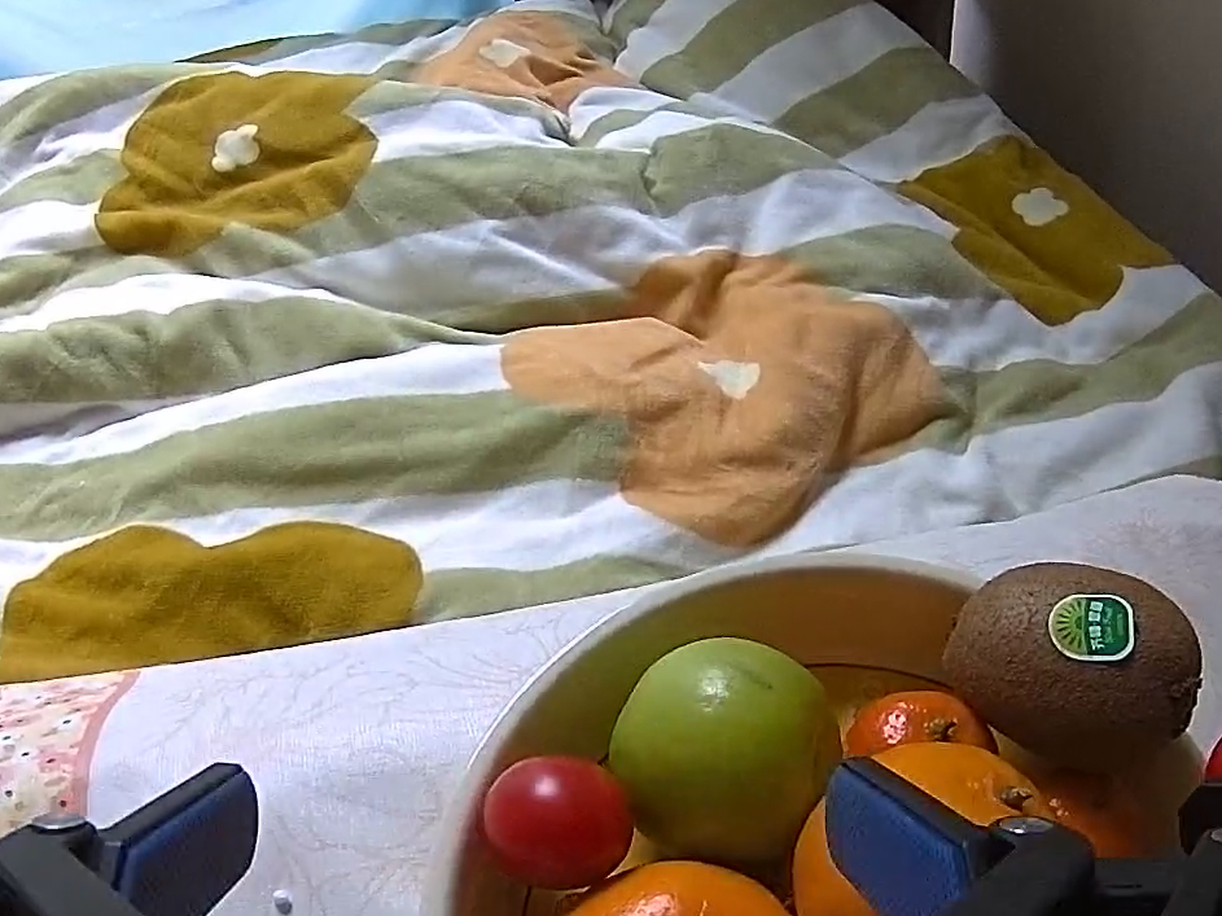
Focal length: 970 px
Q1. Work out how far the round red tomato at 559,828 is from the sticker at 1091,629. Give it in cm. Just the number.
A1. 12.9

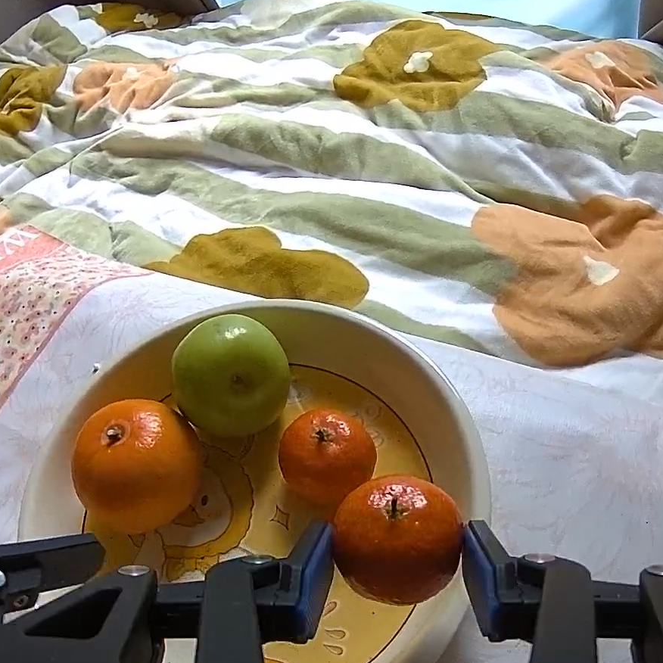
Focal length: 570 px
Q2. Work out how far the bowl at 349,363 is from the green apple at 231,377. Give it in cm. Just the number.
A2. 6.0

